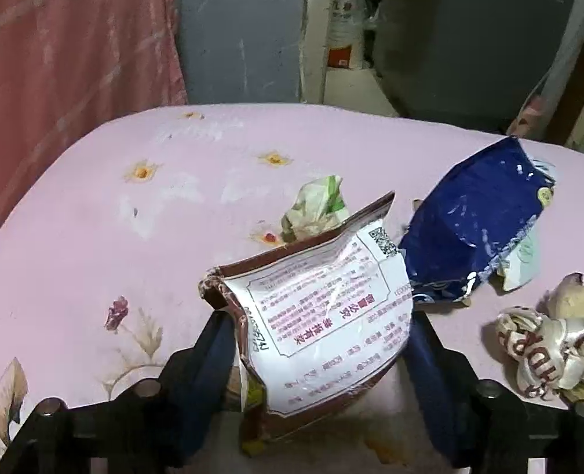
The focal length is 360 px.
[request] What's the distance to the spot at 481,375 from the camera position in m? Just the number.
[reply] 0.112
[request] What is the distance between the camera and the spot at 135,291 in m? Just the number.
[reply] 0.128
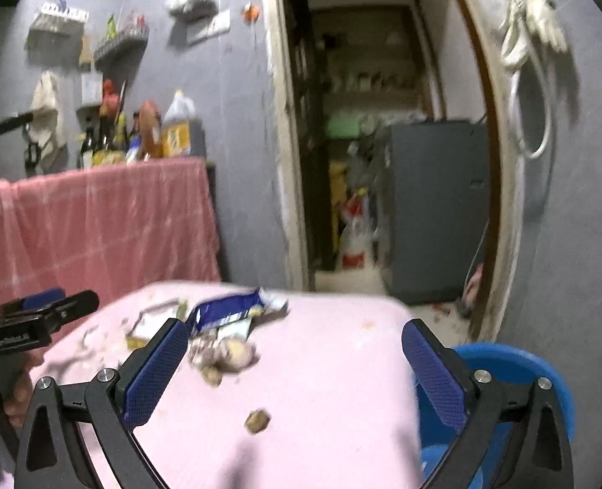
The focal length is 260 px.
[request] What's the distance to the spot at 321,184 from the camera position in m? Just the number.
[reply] 1.544
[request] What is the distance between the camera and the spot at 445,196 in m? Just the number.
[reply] 0.978
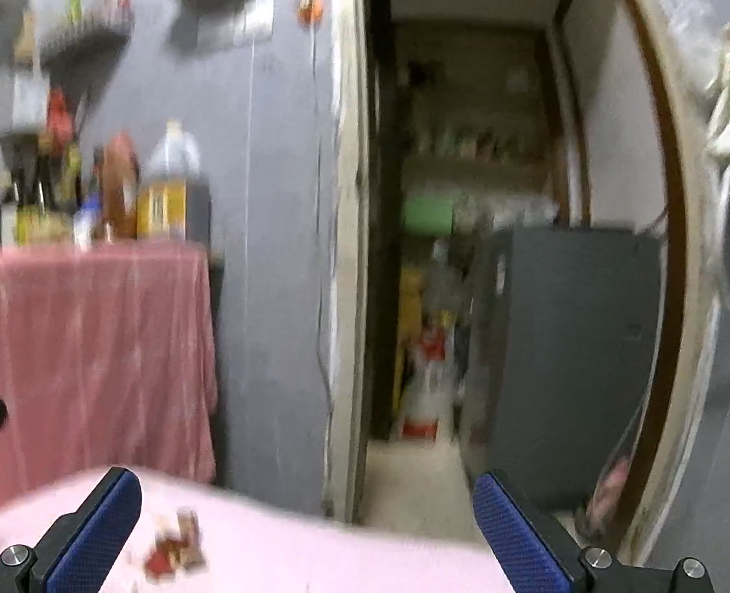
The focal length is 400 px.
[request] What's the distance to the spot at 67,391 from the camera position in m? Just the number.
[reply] 0.341
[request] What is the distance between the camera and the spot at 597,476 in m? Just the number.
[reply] 0.973
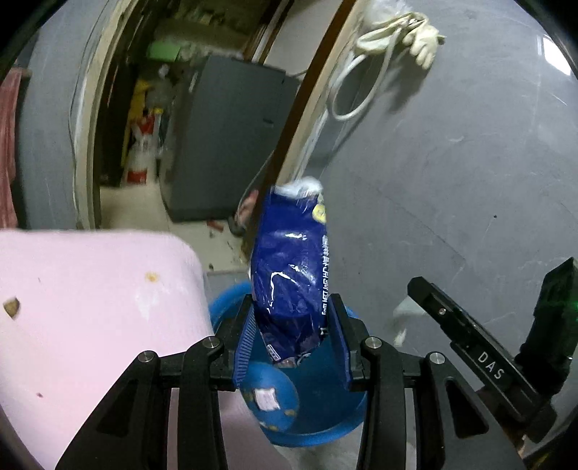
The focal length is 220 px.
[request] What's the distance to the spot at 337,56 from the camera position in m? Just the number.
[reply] 0.546
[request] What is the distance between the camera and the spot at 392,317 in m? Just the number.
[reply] 0.616
